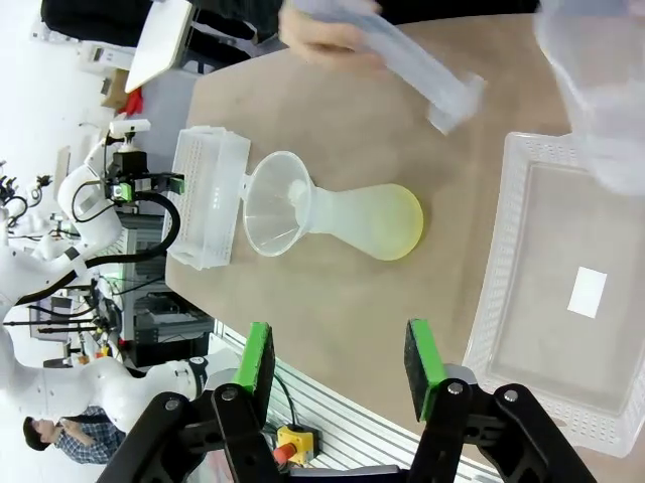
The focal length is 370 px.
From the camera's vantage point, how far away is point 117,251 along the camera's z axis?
1.770 m

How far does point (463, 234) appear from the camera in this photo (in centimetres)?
43.2

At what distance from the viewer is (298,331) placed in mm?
616

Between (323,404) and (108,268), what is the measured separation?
1.473 metres

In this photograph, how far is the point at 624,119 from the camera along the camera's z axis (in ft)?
0.964

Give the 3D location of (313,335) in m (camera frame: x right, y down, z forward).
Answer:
(-0.016, 0.147, 0.592)

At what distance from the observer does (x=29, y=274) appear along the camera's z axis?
562mm

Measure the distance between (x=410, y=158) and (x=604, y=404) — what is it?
15.91 inches

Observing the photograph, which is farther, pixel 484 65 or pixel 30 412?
pixel 30 412

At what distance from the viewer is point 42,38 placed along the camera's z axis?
2559 mm

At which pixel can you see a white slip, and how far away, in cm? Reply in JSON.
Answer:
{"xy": [587, 293], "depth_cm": 32.8}

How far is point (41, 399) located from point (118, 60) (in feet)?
12.367

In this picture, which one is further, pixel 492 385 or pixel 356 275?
pixel 356 275

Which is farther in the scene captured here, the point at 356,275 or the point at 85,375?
the point at 85,375

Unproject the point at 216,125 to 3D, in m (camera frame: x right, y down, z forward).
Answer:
(-0.256, -0.289, 0.812)

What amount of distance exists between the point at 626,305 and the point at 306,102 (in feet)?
1.899

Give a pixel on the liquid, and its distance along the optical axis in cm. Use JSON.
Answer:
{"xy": [405, 225], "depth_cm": 44.1}

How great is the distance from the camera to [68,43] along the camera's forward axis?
9.377ft

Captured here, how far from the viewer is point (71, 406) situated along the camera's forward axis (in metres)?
0.603
